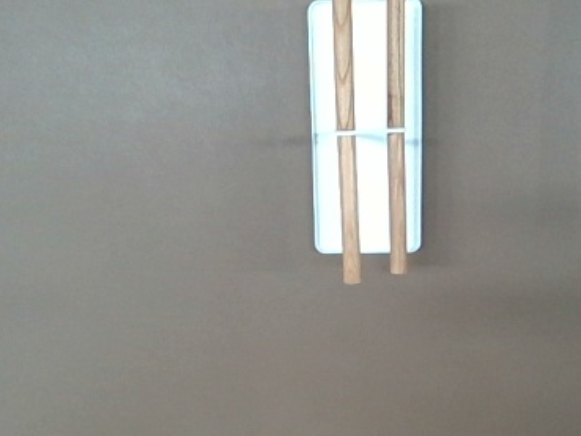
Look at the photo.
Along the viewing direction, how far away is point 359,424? It's roughly 0.648 m from the lens.
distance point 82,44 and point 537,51 Roughly 0.441 m.
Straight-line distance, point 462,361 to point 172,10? roughly 0.457 m
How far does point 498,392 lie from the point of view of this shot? It's roughly 0.623 m from the lens.
